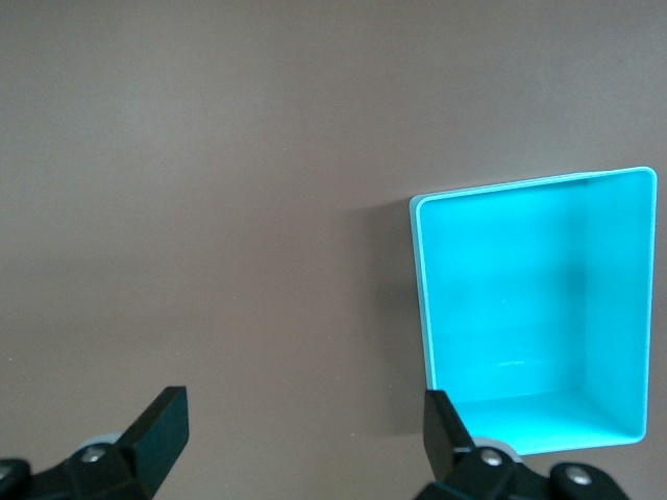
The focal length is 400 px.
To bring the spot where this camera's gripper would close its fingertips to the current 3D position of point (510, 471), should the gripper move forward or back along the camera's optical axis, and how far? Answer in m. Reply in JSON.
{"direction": "back", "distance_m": 0.064}

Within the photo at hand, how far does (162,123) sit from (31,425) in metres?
0.481

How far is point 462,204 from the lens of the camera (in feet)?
1.668

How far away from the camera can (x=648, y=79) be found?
474 millimetres

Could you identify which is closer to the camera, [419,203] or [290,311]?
[419,203]

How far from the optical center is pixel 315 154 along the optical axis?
1.626 feet

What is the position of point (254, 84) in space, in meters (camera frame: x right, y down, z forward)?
(-0.097, -0.198, 0.477)

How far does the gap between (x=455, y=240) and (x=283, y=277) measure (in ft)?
0.749

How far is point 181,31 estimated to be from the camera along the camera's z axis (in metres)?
0.464

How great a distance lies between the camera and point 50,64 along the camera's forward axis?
473 millimetres

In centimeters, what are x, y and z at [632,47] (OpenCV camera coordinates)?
(34.5, -23.9, 46.7)

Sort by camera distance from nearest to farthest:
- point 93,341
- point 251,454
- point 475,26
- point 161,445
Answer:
1. point 161,445
2. point 475,26
3. point 93,341
4. point 251,454

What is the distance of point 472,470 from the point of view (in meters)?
0.100

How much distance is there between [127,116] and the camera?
0.486 metres

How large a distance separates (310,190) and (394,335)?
0.226 metres

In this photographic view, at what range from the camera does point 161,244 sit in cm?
52.1

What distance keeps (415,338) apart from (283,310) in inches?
7.17

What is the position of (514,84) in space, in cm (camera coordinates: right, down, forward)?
(21.2, -19.9, 47.7)

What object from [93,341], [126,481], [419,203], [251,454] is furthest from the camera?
[251,454]

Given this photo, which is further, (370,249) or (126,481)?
(370,249)

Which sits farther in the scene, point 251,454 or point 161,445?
point 251,454

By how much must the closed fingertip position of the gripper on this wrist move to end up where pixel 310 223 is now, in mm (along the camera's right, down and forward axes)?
(-22, -96, 351)

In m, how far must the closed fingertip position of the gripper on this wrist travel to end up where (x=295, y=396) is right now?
0.435

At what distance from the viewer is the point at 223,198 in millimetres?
508

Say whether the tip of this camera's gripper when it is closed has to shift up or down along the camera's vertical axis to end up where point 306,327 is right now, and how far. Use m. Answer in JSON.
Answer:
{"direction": "down", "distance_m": 0.043}

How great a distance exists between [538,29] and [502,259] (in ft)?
0.904

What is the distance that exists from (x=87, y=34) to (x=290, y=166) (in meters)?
0.278
